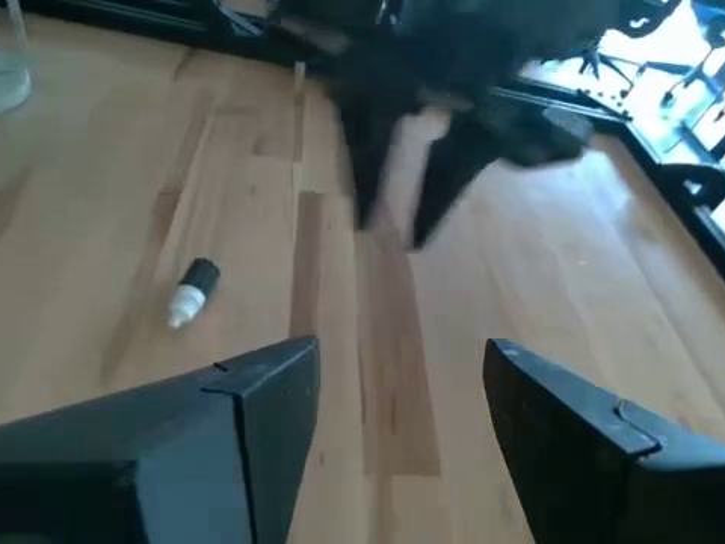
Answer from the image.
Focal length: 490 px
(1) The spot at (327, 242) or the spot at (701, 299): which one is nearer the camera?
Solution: the spot at (327, 242)
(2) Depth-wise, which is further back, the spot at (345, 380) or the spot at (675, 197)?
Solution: the spot at (675, 197)
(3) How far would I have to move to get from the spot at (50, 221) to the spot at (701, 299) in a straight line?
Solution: 52.9 cm
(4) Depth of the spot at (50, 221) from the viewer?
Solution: 32.3 cm
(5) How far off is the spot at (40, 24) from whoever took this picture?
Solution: 49.0 cm
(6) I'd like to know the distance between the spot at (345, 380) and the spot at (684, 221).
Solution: 44.1 cm
